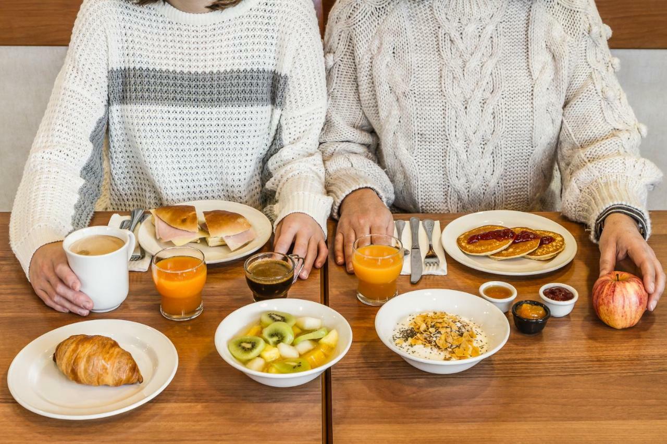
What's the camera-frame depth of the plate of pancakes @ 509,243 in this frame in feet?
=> 4.8
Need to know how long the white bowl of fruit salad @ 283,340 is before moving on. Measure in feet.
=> 0.6
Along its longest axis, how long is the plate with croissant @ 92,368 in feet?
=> 0.7
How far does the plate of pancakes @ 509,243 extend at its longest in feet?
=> 0.7
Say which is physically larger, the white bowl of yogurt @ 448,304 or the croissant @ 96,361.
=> white bowl of yogurt
